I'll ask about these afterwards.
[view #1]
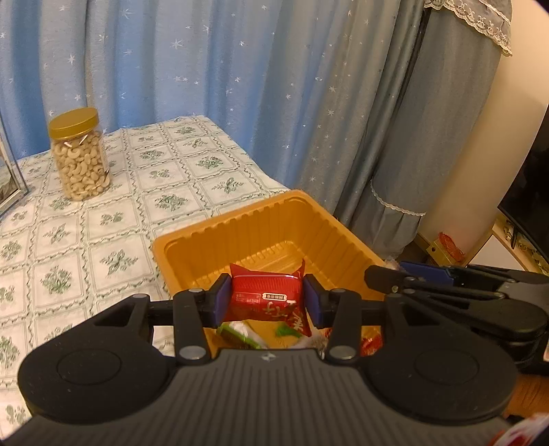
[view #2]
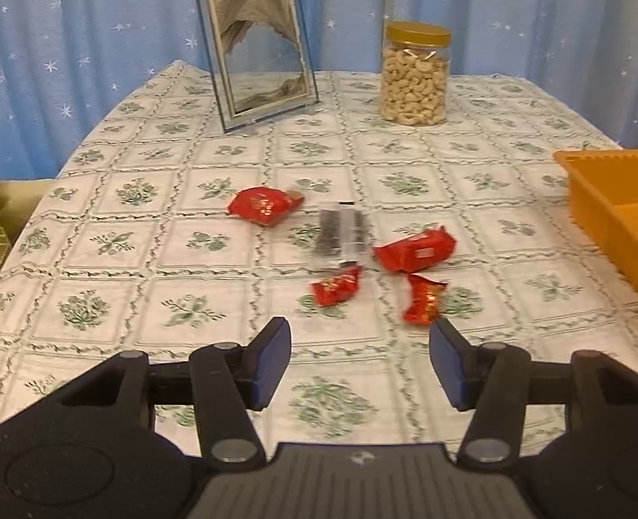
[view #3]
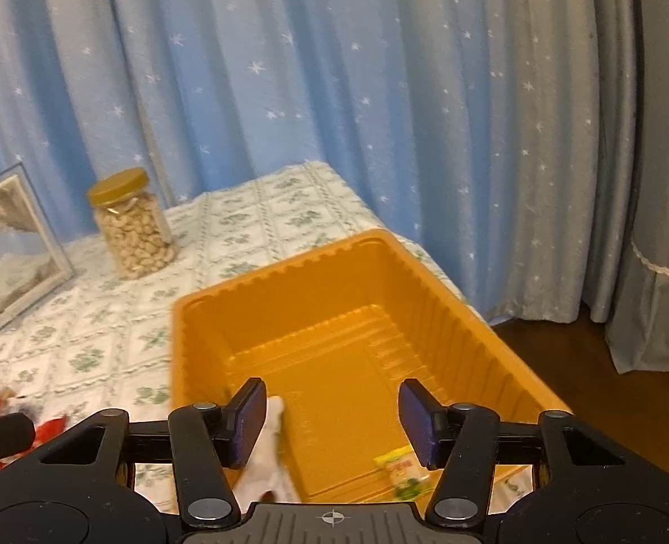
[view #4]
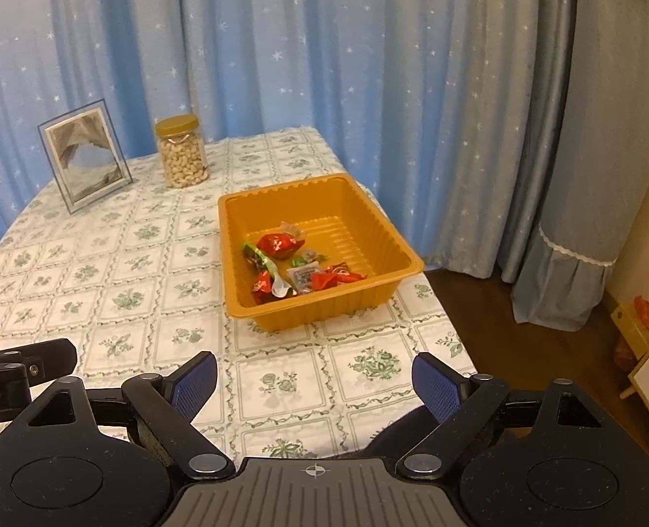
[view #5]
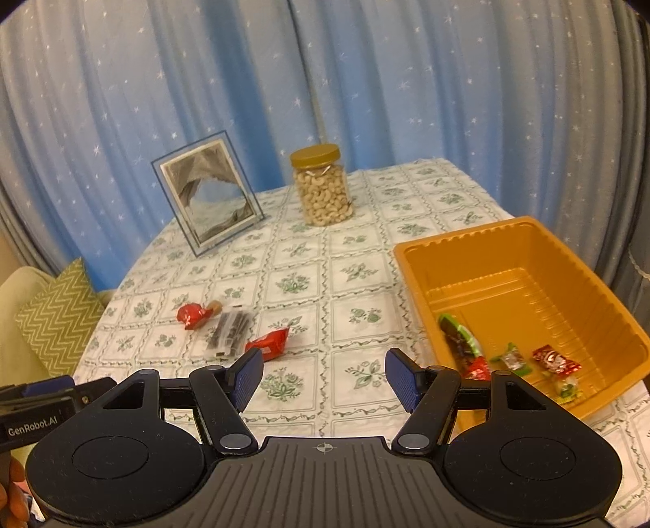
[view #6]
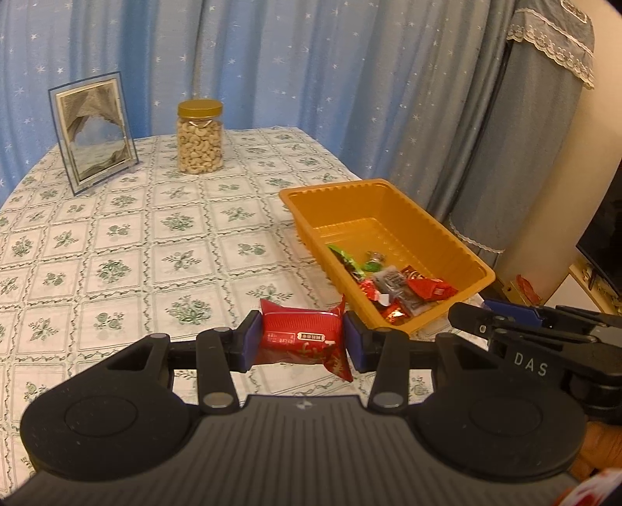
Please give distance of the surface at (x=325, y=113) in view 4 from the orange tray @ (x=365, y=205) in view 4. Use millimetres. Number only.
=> 670
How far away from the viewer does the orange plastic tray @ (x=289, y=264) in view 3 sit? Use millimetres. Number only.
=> 379
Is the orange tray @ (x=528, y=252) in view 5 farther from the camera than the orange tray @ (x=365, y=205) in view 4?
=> No
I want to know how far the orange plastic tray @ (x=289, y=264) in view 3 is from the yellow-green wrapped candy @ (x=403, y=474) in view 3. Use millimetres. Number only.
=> 211
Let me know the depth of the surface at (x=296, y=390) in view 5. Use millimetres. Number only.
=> 309
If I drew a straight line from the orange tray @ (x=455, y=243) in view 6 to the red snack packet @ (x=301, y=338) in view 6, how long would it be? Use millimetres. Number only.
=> 335
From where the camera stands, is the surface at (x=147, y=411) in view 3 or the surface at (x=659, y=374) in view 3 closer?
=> surface at (x=147, y=411) in view 3
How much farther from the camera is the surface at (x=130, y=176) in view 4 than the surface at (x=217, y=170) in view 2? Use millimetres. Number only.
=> 270
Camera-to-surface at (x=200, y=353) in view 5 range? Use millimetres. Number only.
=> 381
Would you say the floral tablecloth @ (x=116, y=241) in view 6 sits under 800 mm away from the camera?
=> Yes
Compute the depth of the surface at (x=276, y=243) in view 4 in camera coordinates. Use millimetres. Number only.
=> 491
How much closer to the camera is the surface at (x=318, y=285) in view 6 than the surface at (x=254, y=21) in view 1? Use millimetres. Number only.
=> 250
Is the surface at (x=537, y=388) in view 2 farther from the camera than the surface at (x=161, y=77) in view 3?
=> No
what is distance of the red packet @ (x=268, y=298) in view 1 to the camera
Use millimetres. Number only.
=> 131
